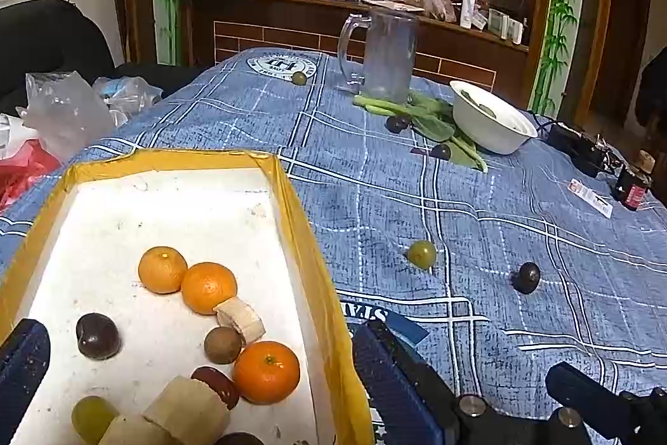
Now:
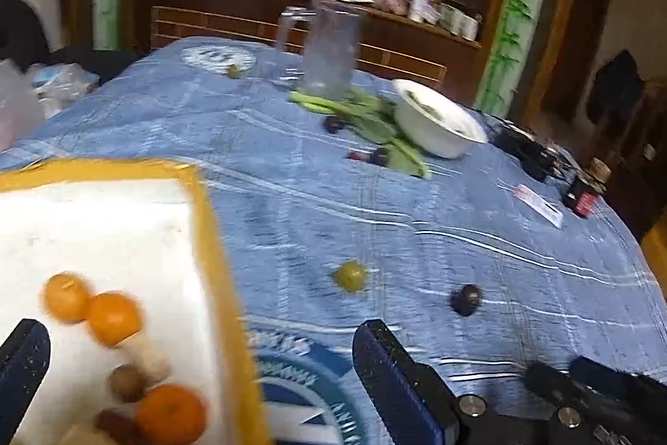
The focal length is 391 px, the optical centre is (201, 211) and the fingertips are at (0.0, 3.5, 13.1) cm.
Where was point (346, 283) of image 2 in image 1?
[417, 260]
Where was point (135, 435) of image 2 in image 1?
[231, 390]
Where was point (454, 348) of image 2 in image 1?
[517, 322]
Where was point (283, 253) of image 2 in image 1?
[357, 235]
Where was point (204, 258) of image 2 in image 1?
[289, 235]
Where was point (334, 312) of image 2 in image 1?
[407, 286]
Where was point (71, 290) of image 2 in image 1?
[167, 262]
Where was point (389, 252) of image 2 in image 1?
[454, 236]
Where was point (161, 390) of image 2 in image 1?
[257, 346]
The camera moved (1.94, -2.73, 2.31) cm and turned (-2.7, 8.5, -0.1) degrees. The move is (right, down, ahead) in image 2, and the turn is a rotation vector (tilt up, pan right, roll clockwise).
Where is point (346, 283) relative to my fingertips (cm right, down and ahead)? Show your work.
Same point in image 1: (417, 260)
Lens distortion: large, but it mostly cancels out here
Without the rotation = (417, 260) rotated by (2.7, -8.5, 0.1) degrees = (346, 239)
Disparity in y = 239 - 283 = -44 px
Pixels from centre = 239 - 211 = 28 px
Depth = (focal length · move down - pixels from centre · move ahead) / disparity = (391 · (-2.73) - 28 · 2.31) / (-44) = (-1067.43 - 64.68) / (-44) = -1132.11 / (-44) = 25.7 cm
Right of the camera ≈ 10.1 cm
Down from the camera ≈ 5.1 cm
From the fingertips = (right, down, depth) - fingertips = (10.1, 5.1, 25.7) - (0.0, 3.5, 13.1) = (10.1, 1.6, 12.6) cm
If I closed now, would that point be between the fingertips? no
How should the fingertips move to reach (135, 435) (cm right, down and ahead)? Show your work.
Same point in image 1: (231, 390)
Lens distortion: too large to triangulate
Estimated depth ≈ 16.8 cm
Right of the camera ≈ -3.3 cm
Down from the camera ≈ 11.1 cm
From the fingertips = (right, down, depth) - fingertips = (-3.3, 11.1, 16.8) - (0.0, 3.5, 13.1) = (-3.3, 7.6, 3.7) cm
If I closed now, would that point be between the fingertips? no
